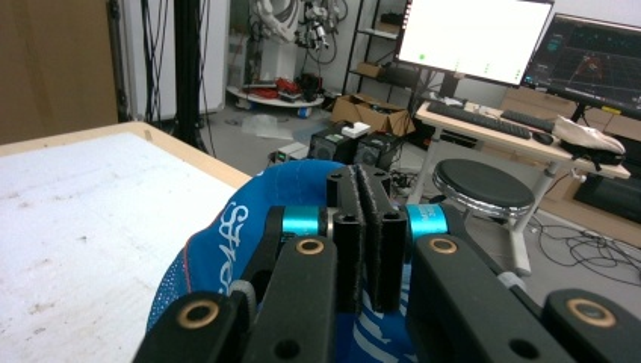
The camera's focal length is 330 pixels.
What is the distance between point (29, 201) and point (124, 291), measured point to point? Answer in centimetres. around 25.6 centimetres
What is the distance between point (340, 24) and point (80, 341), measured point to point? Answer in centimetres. around 349.4 centimetres
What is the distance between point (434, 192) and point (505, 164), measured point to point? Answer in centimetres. around 47.5 centimetres
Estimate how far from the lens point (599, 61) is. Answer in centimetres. around 140.6 centimetres
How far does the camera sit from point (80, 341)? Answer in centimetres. around 32.8 centimetres
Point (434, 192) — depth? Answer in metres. around 2.153 metres
